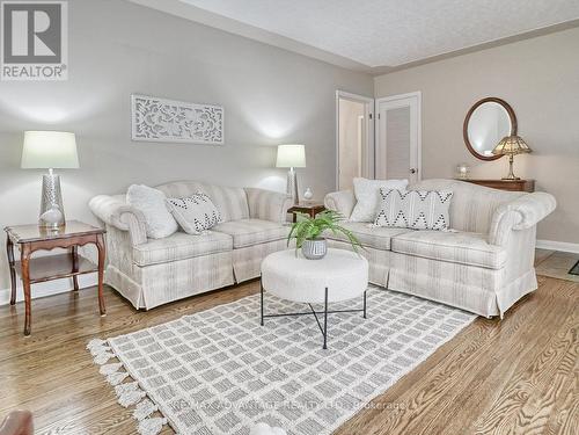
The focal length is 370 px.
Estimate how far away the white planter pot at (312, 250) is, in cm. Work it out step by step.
Opposite edges: (301, 248), (327, 248)
True span ≈ 16.7 cm
Span in the image = 327 − 301 = 26 px
Depth = focal length × true span ÷ span in the image = 370 × 16.7 ÷ 26 = 237.7 cm
